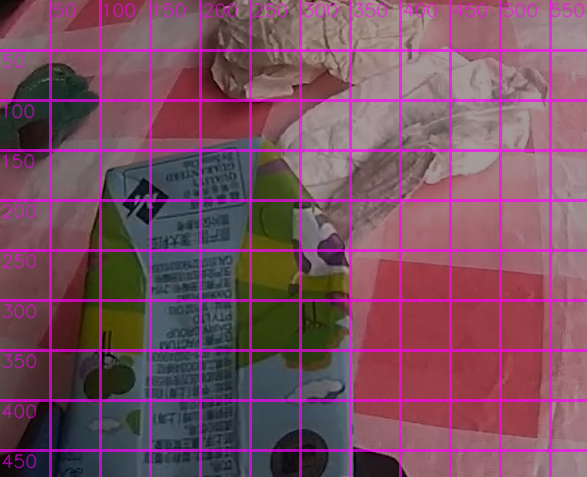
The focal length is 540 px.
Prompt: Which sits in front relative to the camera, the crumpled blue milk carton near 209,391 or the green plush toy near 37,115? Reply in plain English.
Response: The closer one is the crumpled blue milk carton.

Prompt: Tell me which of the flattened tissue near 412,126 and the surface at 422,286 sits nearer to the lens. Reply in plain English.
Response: Should be the surface at 422,286.

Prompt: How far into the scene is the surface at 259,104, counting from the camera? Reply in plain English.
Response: That's 239 mm.

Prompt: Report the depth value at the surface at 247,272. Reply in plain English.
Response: That's 112 mm.

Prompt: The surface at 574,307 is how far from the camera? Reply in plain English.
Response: 153 mm.

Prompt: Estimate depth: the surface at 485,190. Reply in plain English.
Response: Somewhere near 187 mm.

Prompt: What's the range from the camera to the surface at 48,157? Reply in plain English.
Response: 247 mm.

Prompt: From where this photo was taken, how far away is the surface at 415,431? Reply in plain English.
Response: Close to 141 mm.

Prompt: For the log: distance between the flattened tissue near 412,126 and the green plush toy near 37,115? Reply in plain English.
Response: They're about 171 mm apart.

